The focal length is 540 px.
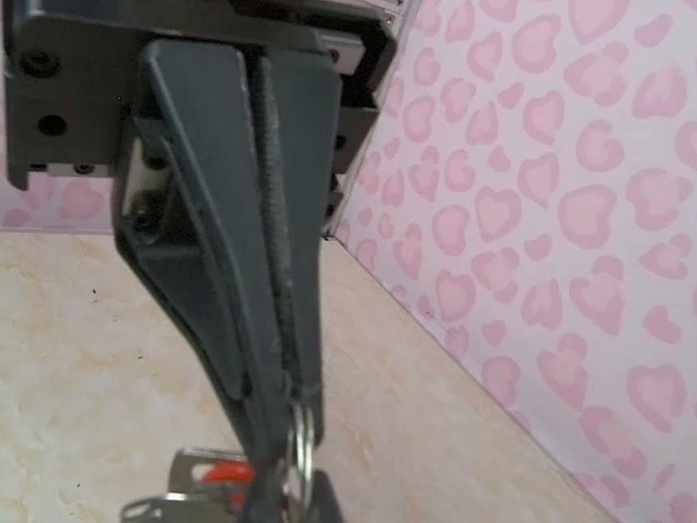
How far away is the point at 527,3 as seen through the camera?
728 millimetres

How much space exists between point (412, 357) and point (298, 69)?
0.644 meters

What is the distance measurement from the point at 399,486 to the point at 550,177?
40.0 centimetres

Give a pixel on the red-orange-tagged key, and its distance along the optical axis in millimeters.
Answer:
[226, 471], 132 millimeters

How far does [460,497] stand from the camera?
1.867 ft

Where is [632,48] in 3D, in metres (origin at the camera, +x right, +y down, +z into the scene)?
(0.322, -0.233, 0.639)

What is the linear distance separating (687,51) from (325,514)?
26.55 inches

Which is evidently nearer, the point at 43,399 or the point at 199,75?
the point at 199,75

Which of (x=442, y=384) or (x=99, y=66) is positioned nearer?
(x=99, y=66)

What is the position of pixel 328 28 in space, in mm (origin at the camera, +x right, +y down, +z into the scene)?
(-6, -63, 149)

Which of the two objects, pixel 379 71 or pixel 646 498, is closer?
pixel 379 71

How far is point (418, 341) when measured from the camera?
78.4cm

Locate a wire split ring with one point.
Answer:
(302, 446)

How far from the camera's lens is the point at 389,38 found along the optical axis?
153mm

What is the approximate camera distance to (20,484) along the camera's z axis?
0.392m

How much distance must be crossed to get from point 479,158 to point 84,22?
0.736 metres

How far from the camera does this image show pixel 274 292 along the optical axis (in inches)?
4.32

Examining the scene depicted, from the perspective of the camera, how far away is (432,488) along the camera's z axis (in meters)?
0.564

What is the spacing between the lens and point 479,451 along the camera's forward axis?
64.1 cm
